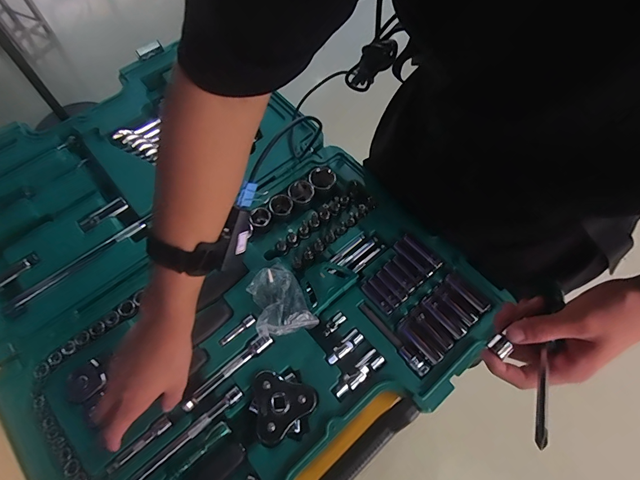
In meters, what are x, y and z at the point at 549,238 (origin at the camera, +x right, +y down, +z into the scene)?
(0.253, -0.002, 0.408)

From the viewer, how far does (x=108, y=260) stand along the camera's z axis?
0.514m

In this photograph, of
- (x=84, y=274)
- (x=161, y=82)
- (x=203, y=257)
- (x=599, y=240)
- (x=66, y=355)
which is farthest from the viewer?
(x=161, y=82)

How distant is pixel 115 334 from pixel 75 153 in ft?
1.140

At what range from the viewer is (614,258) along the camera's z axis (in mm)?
424

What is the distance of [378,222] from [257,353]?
24.8 cm

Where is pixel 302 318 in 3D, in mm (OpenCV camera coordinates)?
(-21, 96, 453)

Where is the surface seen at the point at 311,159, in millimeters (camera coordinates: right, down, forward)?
(-13, -127, 584)

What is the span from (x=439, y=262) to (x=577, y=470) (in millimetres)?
1550

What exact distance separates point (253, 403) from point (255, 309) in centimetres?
11.1

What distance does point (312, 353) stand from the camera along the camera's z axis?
17.91 inches

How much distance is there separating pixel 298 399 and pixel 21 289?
1.320 ft

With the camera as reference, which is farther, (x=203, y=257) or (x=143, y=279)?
(x=143, y=279)

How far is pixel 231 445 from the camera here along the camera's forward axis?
410mm

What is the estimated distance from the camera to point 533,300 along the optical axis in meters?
0.331

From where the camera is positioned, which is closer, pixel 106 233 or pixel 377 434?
pixel 377 434

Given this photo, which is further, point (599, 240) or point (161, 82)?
point (161, 82)

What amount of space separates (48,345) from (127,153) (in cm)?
32.8

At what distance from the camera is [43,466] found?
0.403 metres

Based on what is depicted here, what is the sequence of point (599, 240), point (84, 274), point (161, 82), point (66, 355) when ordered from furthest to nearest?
point (161, 82) > point (84, 274) > point (66, 355) > point (599, 240)

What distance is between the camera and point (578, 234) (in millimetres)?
406

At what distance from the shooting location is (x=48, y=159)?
23.94 inches

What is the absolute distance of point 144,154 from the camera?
61.0 centimetres
